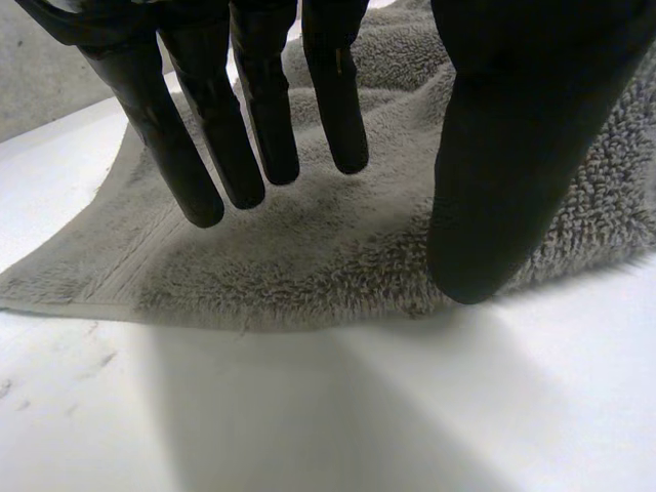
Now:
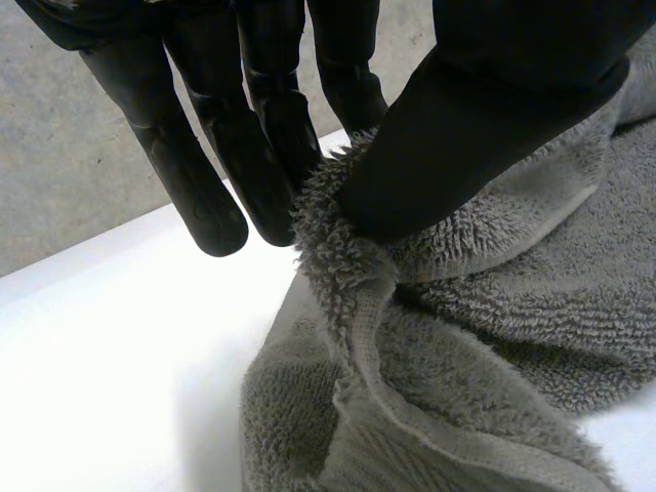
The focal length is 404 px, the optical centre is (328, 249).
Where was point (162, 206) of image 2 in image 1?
[100, 101]
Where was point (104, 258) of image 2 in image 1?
[40, 147]
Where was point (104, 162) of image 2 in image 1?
[26, 45]
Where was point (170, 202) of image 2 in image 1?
[109, 97]
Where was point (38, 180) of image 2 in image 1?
out of view
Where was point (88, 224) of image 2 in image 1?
[17, 118]
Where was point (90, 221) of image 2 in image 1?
[19, 115]
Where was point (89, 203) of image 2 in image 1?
[15, 93]
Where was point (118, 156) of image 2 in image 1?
[42, 39]
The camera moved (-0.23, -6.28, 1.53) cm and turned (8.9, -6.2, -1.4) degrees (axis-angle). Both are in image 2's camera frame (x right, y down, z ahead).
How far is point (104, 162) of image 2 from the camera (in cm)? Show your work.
In image 1: (26, 45)
Lens distortion: small
With the camera's turn undone = (26, 45) rotated by (-8.9, 6.2, 1.4) degrees = (108, 123)
Parallax in y = 123 − 162 = -39 px
Pixels from centre = 123 − 249 = -126 px
Depth = (focal length × move down − pixels from centre × move ahead) ÷ parallax = (404 × (-6.28) − (-126) × 1.53) ÷ (-39) = (-2537.12 − (-192.78)) ÷ (-39) = -2344.34 ÷ (-39) = 60.1 cm
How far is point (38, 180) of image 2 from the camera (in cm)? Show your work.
In image 1: out of view, so can't triangulate
Estimated depth ≈ 56.3 cm
